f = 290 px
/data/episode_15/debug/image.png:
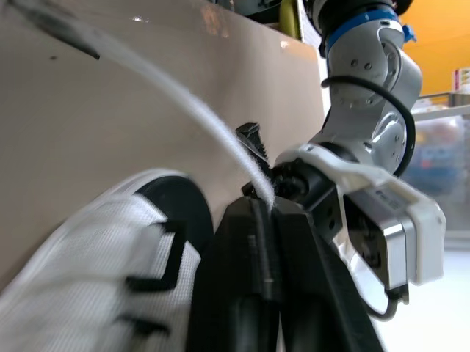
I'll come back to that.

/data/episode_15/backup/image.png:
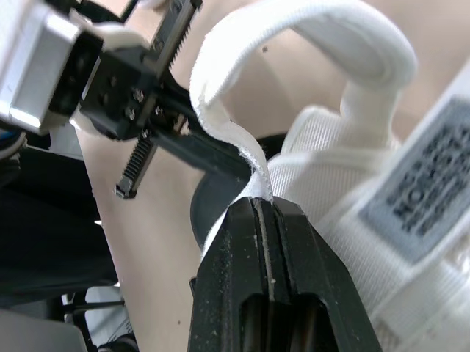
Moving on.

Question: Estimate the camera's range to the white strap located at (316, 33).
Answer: 80mm.

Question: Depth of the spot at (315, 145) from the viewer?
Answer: 127mm.

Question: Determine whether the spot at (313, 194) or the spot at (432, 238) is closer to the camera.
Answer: The spot at (432, 238).

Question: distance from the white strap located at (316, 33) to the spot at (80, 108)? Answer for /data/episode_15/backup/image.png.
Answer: 113mm.

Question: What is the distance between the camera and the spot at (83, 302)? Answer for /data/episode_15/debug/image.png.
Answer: 84mm.

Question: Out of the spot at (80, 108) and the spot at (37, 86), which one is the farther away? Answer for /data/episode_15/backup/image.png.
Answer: The spot at (80, 108).

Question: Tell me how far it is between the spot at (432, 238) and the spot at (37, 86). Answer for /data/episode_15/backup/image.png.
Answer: 133mm.

